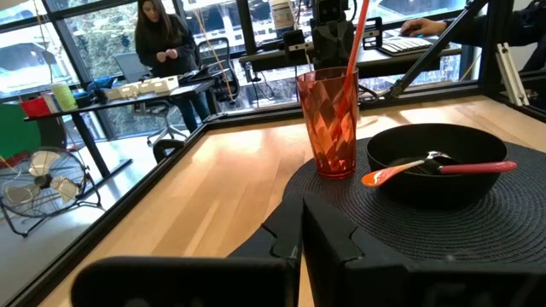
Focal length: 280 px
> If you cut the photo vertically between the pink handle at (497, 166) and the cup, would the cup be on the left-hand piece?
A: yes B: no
A
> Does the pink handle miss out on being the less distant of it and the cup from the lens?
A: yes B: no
B
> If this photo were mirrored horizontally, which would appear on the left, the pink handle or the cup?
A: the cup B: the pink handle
B
